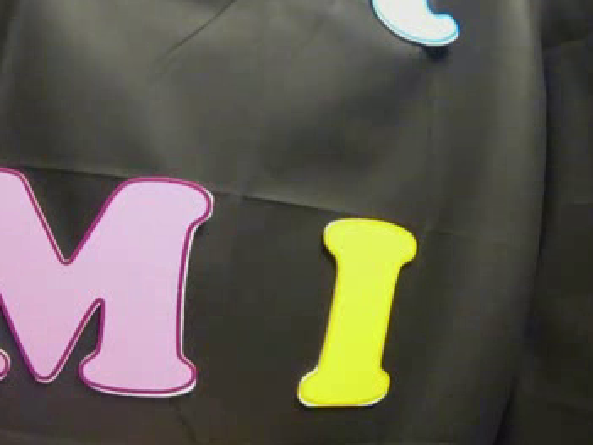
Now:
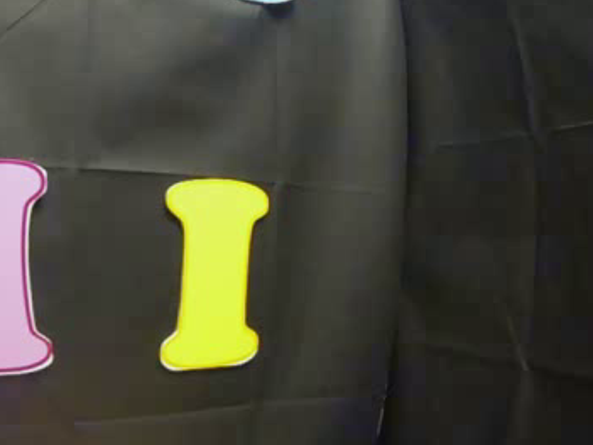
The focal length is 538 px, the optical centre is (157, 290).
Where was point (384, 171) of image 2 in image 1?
[521, 223]
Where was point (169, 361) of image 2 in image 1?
[305, 396]
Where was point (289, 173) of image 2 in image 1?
[437, 219]
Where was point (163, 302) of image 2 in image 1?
[308, 338]
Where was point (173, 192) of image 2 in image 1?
[331, 228]
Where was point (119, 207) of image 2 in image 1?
[278, 239]
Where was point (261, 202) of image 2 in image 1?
[410, 246]
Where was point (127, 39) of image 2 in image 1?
[296, 68]
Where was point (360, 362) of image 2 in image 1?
[477, 412]
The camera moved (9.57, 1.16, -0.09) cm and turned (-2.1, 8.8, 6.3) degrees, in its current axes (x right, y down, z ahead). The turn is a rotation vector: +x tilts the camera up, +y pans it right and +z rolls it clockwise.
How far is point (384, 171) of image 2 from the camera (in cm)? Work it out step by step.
Match in image 1: (521, 223)
Lens distortion: too large to triangulate
Depth ~ 89.1 cm
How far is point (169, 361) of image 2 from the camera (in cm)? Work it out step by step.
Match in image 1: (305, 396)
Lens distortion: too large to triangulate
Depth ~ 77.7 cm
